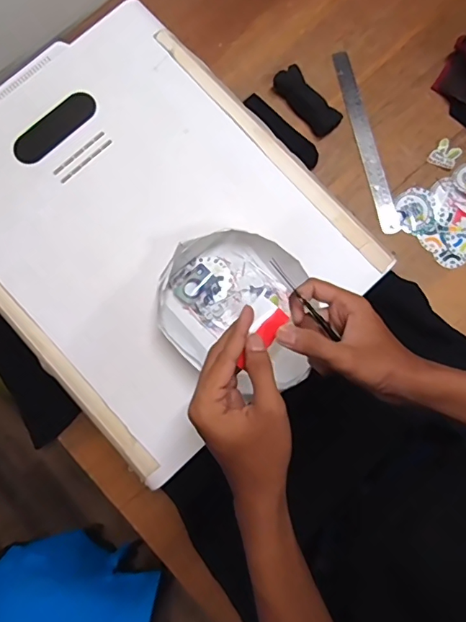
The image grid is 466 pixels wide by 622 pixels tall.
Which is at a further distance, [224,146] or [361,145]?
[361,145]

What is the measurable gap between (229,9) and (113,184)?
47.1 cm

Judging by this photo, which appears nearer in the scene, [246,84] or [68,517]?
[246,84]

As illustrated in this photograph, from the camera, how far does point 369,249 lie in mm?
583

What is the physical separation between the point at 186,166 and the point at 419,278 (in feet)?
1.32

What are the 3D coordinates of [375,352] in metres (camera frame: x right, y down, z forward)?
(0.121, 0.035, 0.406)

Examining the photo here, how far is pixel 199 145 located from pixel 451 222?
16.47 inches

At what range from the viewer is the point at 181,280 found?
57.4cm

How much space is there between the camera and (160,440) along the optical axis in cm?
56.3

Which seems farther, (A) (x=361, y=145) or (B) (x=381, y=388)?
(A) (x=361, y=145)

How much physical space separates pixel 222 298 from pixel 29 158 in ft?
1.01

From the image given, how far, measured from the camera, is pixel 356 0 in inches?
31.63

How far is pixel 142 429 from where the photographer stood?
1.856ft

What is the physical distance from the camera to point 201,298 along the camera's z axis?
1.863 feet

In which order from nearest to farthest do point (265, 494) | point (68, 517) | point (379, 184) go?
1. point (265, 494)
2. point (379, 184)
3. point (68, 517)

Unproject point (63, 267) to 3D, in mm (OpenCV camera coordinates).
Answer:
(-209, -55, 594)

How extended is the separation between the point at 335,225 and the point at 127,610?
824 millimetres

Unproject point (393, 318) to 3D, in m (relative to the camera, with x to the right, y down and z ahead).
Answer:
(0.232, 0.011, 0.688)

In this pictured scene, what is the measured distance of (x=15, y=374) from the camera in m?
0.73

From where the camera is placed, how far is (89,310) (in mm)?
584

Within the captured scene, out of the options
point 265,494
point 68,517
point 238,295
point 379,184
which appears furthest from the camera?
point 68,517

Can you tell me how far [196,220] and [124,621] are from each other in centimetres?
79.1

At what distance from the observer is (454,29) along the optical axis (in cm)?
77.6
